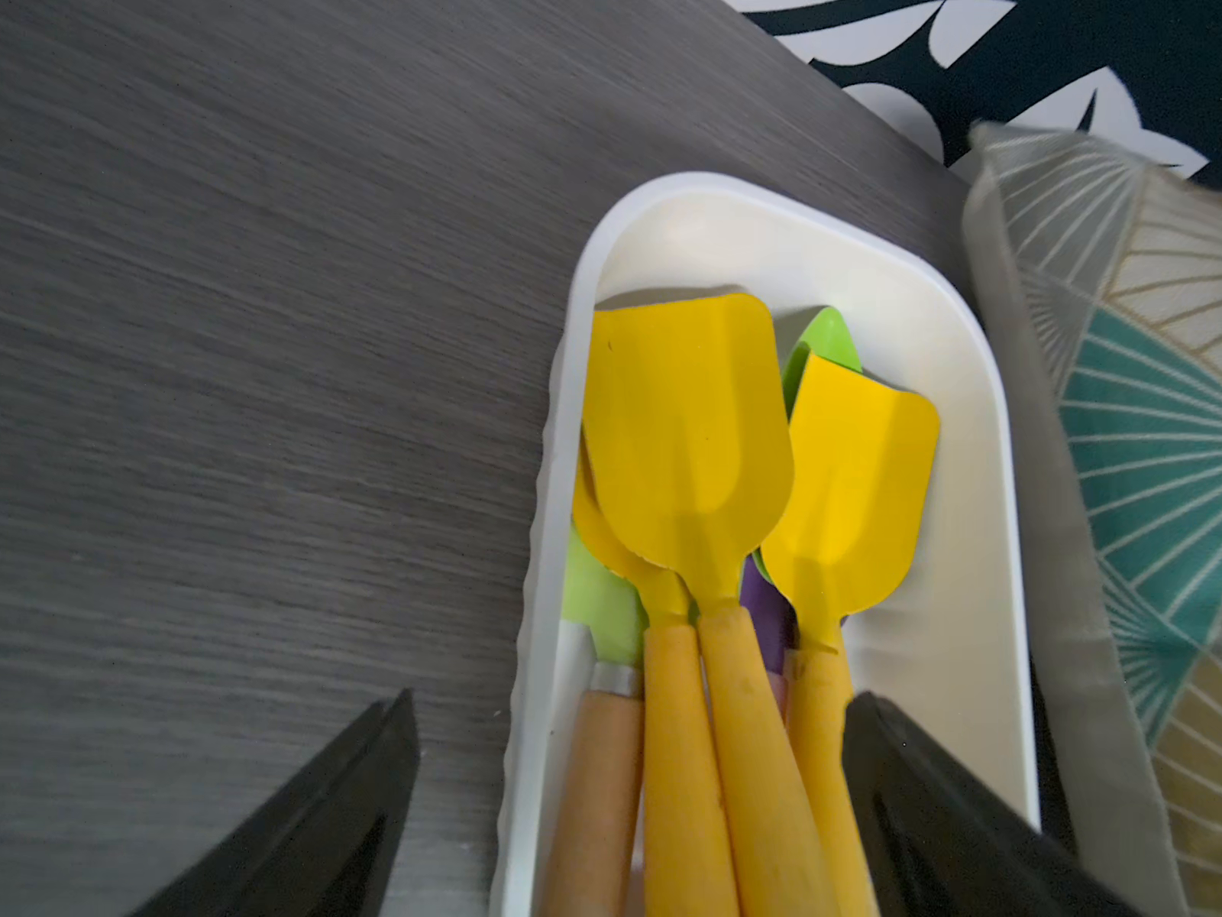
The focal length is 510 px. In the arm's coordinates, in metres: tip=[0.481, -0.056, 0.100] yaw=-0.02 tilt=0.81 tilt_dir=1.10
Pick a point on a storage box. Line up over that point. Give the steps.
Storage box: at (708, 185)
Where the gripper would land: (517, 668)
Offset right in the image ≈ 0.037 m
Offset up in the image ≈ 0.134 m
Image right, in the arm's axes = (cos(yaw), sin(yaw)) = (cos(-0.02), sin(-0.02)) = (1.000, -0.020)
Image up, in the arm's axes = (-sin(yaw), cos(yaw)) = (0.020, 1.000)
Move = offset right × image right + offset up × image up = 0.037 × (1.000, -0.020) + 0.134 × (0.020, 1.000) = (0.040, 0.133) m
Target = tip + move = (0.481, -0.056) + (0.040, 0.133) = (0.521, 0.077) m
Distance to move = √(0.040² + 0.133²) = 0.139 m
Already lined up (within 0.02 m)? 0.139 ≥ 0.02, so no
